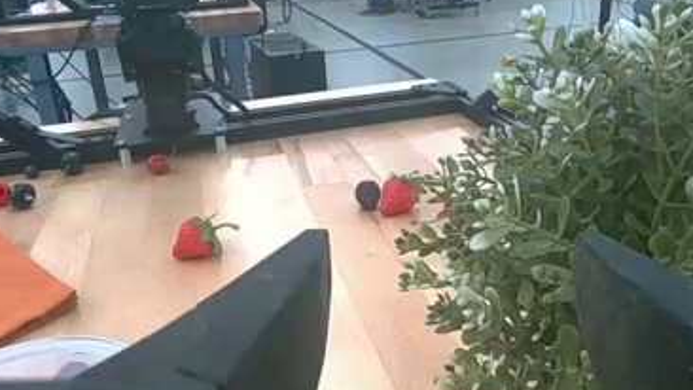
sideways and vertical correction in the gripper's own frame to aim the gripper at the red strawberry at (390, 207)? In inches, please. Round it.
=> 1 inch left, 6 inches down
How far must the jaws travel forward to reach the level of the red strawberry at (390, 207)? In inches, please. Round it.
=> 16 inches
